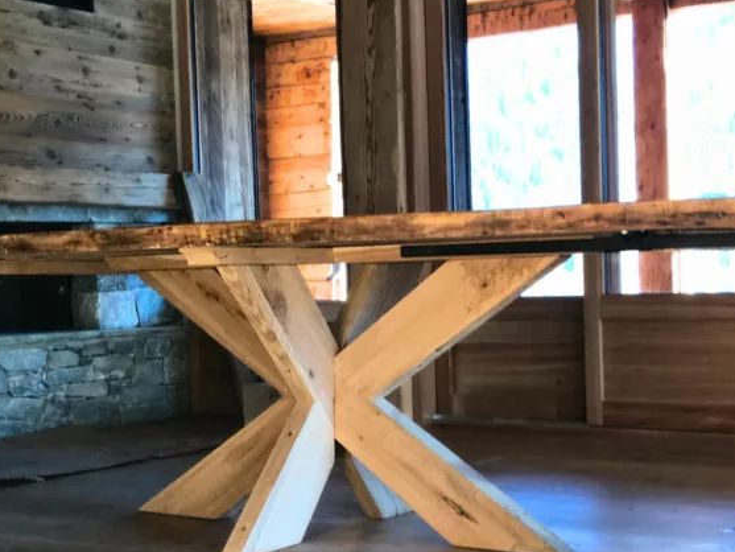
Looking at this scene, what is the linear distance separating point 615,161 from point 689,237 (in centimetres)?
210

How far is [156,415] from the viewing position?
5475mm

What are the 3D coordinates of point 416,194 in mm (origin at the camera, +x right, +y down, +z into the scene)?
(208, -338, 4905)

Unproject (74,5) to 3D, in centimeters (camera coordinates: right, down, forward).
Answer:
(-127, -118, 529)

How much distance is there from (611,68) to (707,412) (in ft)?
4.47

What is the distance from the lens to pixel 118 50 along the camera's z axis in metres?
5.45

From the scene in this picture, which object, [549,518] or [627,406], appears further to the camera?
[627,406]

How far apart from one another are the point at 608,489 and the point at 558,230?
1.36 metres

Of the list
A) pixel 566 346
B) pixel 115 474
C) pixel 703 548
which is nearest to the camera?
pixel 703 548

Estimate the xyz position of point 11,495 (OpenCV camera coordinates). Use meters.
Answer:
(-1.05, 0.65, 3.58)

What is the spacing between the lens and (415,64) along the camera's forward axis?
4930mm

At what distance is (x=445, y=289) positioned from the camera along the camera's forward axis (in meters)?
2.63

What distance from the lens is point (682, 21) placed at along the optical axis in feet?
15.2

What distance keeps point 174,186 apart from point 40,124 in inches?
28.4

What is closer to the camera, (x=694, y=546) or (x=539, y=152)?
(x=694, y=546)

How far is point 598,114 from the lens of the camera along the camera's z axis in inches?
176

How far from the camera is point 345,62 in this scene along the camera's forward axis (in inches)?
199

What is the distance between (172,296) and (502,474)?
4.00 feet

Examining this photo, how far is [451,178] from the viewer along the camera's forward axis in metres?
4.89

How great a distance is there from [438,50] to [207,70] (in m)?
1.33

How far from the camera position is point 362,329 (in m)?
3.02

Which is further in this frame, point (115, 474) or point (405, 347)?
point (115, 474)

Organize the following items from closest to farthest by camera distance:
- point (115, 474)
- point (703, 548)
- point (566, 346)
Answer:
point (703, 548), point (115, 474), point (566, 346)
